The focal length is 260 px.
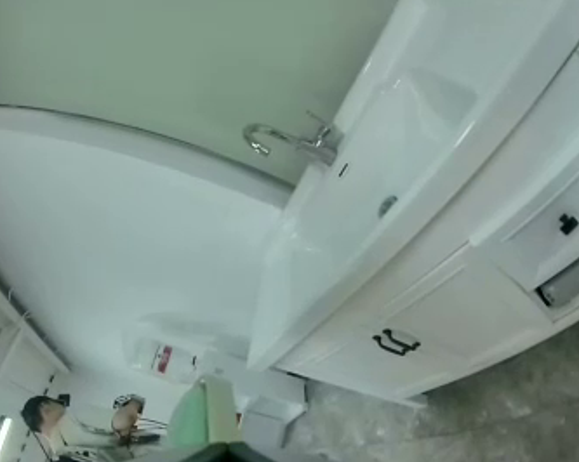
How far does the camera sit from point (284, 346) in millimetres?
613

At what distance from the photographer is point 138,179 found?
3.025 ft

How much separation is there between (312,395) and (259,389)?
38.9 cm

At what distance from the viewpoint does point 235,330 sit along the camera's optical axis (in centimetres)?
160.9

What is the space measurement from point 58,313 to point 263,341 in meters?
2.487

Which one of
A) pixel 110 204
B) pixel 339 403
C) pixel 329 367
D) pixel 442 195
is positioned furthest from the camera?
pixel 339 403

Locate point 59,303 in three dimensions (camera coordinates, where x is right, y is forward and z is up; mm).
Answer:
(-2010, 1696, -518)

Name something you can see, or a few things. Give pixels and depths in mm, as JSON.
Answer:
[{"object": "sink", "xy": [411, 151], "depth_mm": 682}]

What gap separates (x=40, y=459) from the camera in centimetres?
200.7

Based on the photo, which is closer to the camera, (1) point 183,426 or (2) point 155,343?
(1) point 183,426

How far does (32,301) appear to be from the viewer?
5.803 feet

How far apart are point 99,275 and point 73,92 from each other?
106.2 centimetres

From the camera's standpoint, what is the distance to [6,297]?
5.337 ft

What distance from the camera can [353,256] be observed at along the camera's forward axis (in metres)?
0.456

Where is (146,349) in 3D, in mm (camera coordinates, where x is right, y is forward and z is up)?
(-1038, 1589, -844)

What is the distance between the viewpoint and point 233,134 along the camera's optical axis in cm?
97.7

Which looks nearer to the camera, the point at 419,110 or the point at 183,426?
the point at 183,426

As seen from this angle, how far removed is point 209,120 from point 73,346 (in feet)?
11.584
